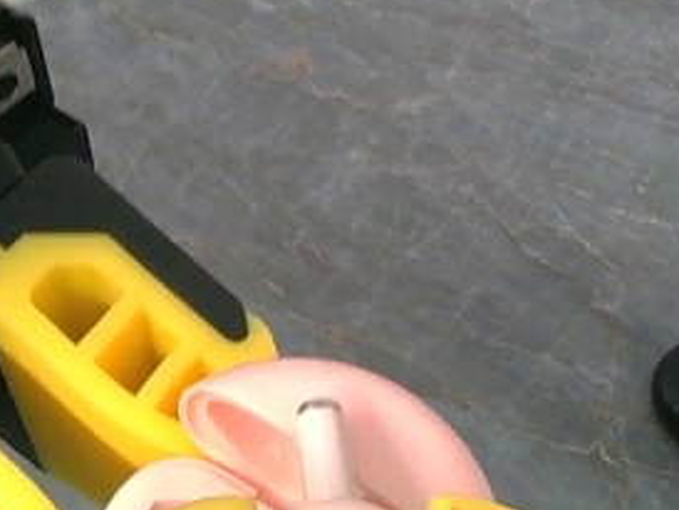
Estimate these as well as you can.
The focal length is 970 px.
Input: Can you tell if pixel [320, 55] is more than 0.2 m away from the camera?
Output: yes
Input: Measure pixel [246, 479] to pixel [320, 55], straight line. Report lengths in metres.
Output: 0.45 m
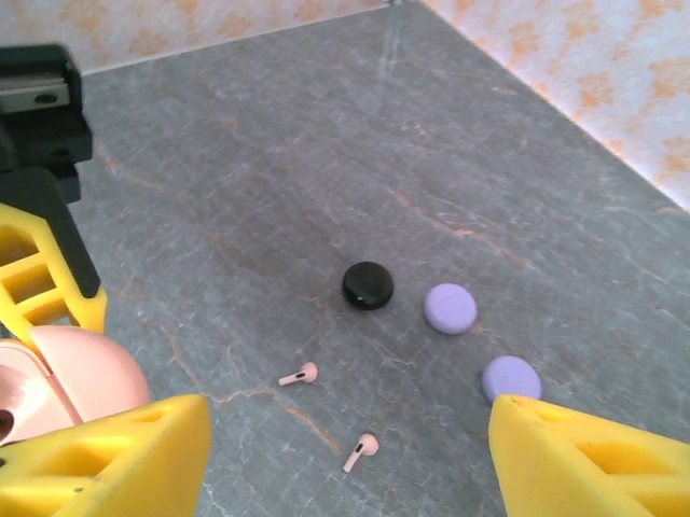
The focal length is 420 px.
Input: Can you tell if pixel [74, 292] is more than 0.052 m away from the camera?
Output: yes
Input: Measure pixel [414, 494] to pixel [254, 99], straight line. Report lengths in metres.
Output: 0.49 m
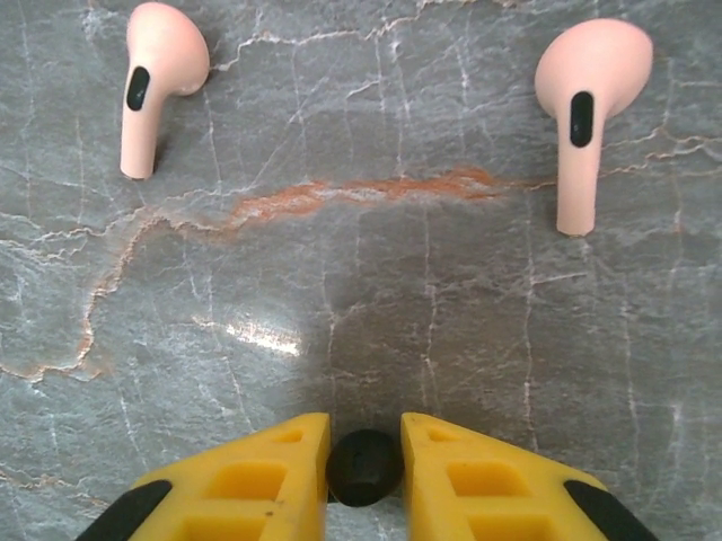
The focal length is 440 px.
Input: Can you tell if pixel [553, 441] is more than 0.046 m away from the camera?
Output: yes
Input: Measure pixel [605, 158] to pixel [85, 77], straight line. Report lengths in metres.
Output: 0.10 m
